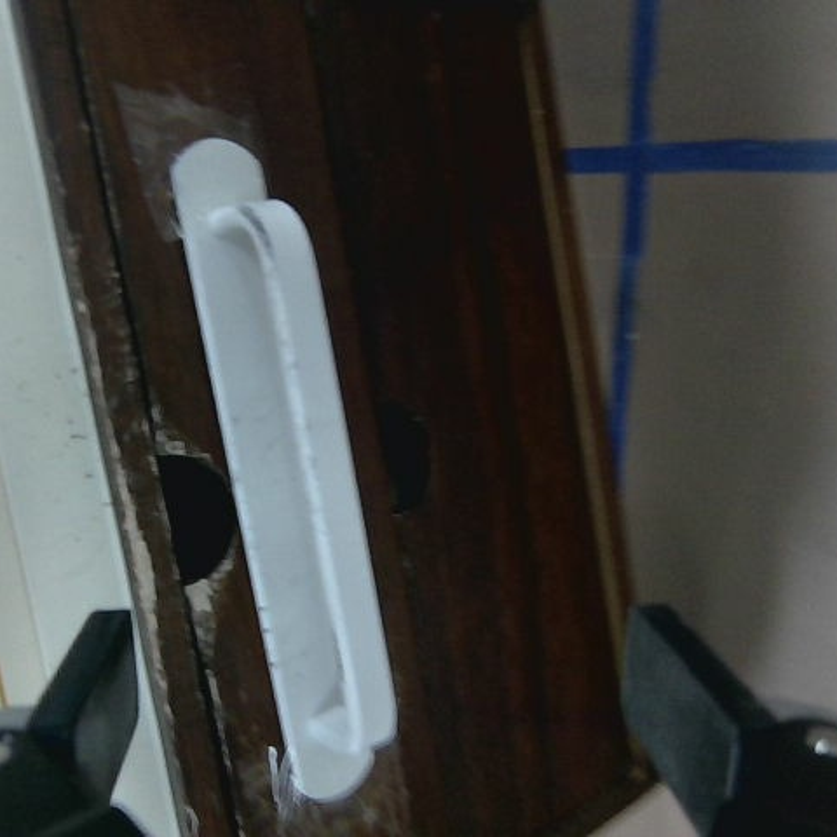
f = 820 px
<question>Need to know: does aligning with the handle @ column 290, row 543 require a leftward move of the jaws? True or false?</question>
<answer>true</answer>
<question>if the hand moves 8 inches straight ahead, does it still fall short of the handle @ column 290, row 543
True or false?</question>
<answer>false</answer>
